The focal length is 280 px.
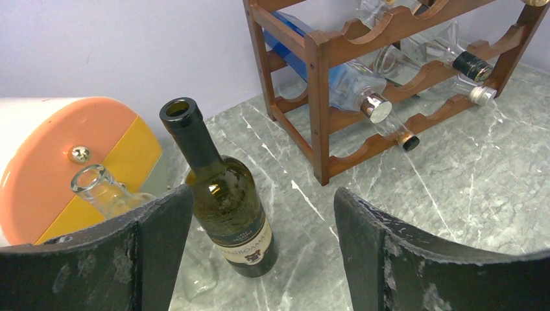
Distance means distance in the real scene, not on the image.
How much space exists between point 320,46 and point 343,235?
9.23 inches

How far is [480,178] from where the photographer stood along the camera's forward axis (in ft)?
1.50

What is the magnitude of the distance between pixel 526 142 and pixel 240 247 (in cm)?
53.1

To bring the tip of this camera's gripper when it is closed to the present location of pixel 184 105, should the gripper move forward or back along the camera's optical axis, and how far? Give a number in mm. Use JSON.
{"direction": "forward", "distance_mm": 76}

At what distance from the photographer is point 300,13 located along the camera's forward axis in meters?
0.62

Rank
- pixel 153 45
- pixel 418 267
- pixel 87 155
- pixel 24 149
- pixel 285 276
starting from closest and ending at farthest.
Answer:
pixel 418 267 → pixel 24 149 → pixel 87 155 → pixel 285 276 → pixel 153 45

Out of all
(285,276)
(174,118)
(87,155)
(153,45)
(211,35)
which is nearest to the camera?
(174,118)

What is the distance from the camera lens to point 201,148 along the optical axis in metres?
0.23

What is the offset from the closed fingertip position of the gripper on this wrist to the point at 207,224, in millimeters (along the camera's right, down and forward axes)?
(-62, 51, 134)

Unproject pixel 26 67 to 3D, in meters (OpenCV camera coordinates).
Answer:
(-0.406, -0.147, 0.454)

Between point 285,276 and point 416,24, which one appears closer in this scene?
point 416,24

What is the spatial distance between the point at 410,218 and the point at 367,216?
38.5cm

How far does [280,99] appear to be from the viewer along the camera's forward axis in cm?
60.8

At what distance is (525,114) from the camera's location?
0.53 metres

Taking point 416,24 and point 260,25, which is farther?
point 260,25

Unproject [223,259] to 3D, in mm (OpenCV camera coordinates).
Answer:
(-79, 159, 434)

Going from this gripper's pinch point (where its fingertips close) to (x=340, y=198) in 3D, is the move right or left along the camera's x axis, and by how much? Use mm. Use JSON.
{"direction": "right", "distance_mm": 38}

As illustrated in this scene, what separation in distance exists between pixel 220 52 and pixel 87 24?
236 mm

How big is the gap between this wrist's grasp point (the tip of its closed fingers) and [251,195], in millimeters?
143

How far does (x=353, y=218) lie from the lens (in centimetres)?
11.3

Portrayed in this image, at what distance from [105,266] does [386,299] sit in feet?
0.25

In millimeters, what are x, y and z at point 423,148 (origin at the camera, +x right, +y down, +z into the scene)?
(277, -17, 516)

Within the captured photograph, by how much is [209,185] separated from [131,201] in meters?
0.07

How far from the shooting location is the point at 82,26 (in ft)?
1.50

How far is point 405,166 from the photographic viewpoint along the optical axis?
0.50 m

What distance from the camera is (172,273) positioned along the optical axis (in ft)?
0.39
